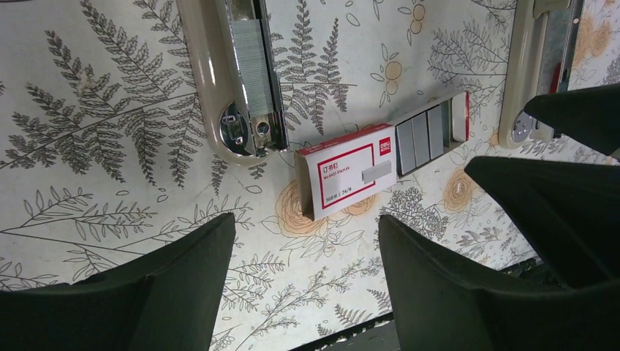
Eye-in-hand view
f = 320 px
* **lateral correction for the box at (345,167):** right
